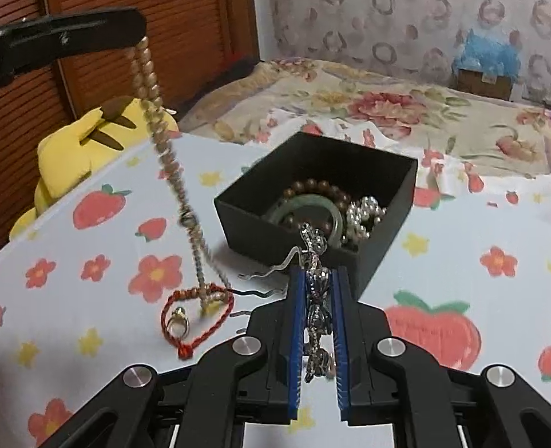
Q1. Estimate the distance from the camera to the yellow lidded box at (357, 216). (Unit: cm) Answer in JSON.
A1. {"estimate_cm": null}

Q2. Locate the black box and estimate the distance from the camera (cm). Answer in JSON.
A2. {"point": [257, 219], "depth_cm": 26.1}

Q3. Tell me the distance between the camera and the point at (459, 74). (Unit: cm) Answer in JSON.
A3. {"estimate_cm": 153.0}

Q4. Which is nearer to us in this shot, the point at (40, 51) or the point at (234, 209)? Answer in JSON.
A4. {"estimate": "point at (40, 51)"}

